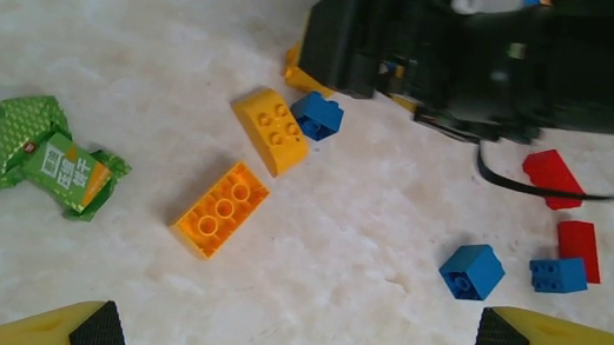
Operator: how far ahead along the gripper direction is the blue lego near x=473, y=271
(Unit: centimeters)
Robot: 23.7 cm along the approach axis.
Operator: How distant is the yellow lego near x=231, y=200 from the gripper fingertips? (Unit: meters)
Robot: The fingertips are 0.222 m from the yellow lego near x=231, y=200.
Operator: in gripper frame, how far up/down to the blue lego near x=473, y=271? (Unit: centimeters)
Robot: In the end effector's frame, the vertical correction needed to align with the blue lego near x=473, y=271 is 18.2 cm down.
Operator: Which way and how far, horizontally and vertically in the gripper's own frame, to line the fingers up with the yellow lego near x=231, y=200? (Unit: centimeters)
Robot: The sideways and vertical offset from the gripper's axis to the yellow lego near x=231, y=200 is 4.6 cm to the left and 9.0 cm down.
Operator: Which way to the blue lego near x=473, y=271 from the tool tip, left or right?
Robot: It's right for the blue lego near x=473, y=271.
